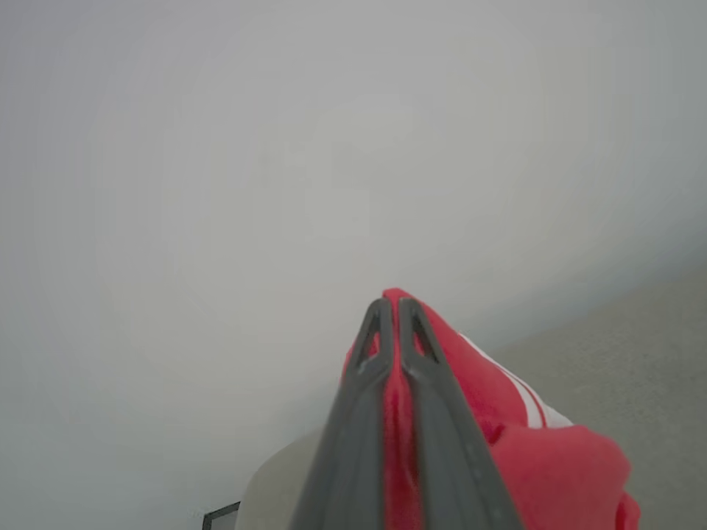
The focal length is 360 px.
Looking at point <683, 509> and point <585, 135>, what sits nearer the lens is point <683, 509>.
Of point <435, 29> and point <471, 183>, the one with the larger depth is point <471, 183>.
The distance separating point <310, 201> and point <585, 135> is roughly 348 mm.
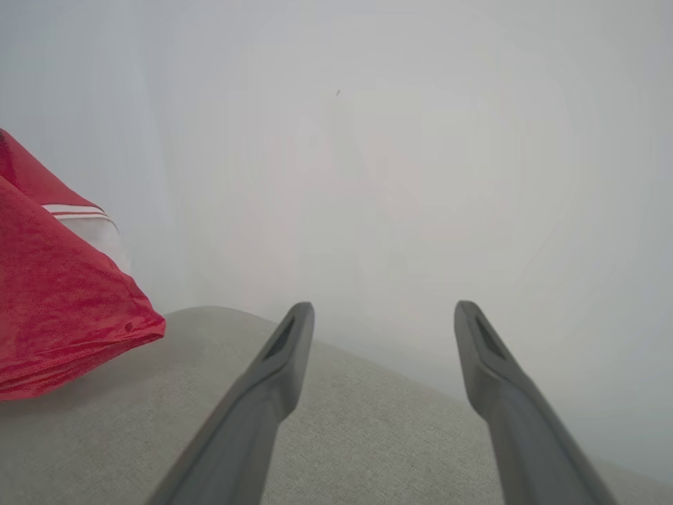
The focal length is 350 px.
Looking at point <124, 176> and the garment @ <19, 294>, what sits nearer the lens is the garment @ <19, 294>.
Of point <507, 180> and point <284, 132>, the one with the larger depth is point <284, 132>.
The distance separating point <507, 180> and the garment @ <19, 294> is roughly 516 mm.
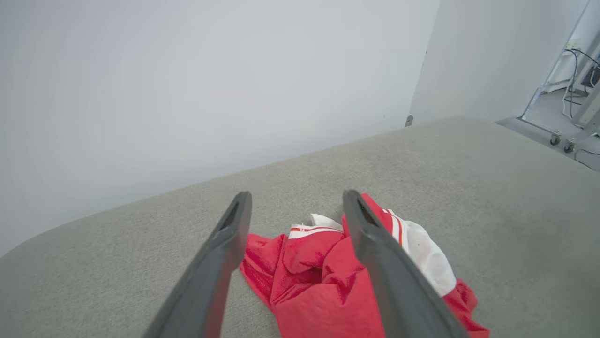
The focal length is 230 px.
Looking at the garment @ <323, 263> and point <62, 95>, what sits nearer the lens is the garment @ <323, 263>.
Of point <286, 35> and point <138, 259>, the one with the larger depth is point <286, 35>.
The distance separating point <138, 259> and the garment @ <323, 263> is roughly 253 mm.
